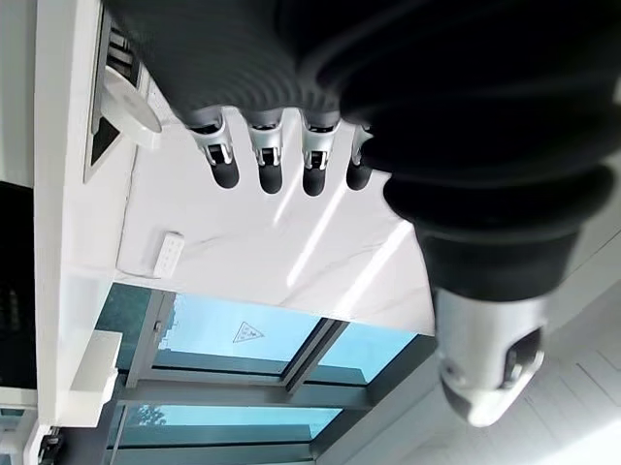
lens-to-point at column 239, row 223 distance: 43.1in
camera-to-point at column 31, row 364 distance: 25.7in
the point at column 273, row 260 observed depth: 47.8in
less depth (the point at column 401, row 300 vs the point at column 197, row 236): the point at column 197, row 236
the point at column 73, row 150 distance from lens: 17.8in
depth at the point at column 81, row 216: 22.8in
